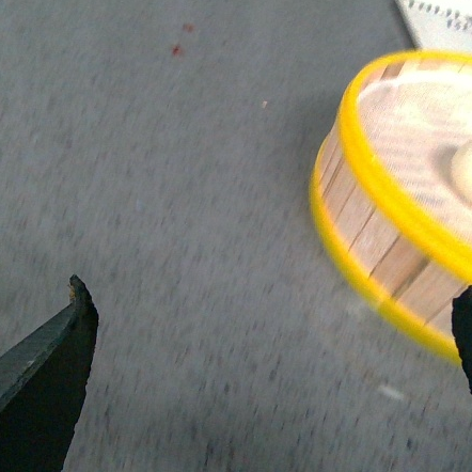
Input: What depth does the camera see the steamer basket located at 399,234 at?
Output: 19.2 centimetres.
Input: Need the left-right offset of the steamer basket located at 399,234 wrt the fingertips.
Output: Right 6.7 centimetres.
